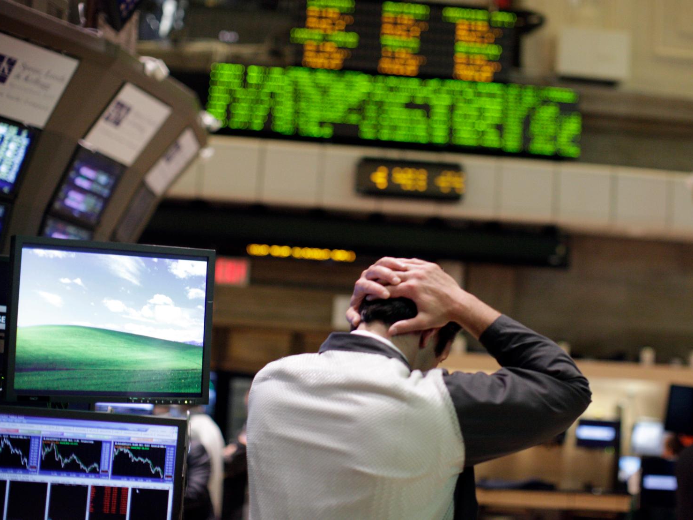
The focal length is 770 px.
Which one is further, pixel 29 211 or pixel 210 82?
pixel 210 82

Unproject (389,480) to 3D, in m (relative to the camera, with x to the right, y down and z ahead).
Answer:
(0.08, 0.39, 1.36)

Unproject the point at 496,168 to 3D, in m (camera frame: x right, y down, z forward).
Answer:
(1.26, -0.77, 6.51)

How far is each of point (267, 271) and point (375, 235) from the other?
3.80 ft

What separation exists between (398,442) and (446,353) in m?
0.29

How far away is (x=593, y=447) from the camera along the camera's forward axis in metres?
6.79

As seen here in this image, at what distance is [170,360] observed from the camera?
5.35ft

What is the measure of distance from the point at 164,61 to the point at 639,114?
14.2 ft

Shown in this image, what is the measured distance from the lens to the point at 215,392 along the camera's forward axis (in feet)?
23.5

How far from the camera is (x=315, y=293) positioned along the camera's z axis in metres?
7.01

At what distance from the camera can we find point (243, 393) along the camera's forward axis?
7.19 m

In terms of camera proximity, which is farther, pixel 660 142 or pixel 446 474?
pixel 660 142

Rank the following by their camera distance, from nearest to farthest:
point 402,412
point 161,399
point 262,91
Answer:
point 402,412 → point 161,399 → point 262,91

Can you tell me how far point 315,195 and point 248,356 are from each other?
1706mm

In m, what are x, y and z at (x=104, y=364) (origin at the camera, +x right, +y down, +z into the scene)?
(-0.50, 0.22, 1.61)

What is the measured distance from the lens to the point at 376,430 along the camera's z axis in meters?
1.37

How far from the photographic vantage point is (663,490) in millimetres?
6227

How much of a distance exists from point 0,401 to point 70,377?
21cm

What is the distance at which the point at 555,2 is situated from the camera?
7297 millimetres

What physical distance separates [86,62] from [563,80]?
5246mm

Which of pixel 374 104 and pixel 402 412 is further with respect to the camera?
pixel 374 104

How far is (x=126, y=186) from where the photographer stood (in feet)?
11.8

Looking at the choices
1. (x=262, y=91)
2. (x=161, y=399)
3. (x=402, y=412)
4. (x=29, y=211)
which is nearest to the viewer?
(x=402, y=412)
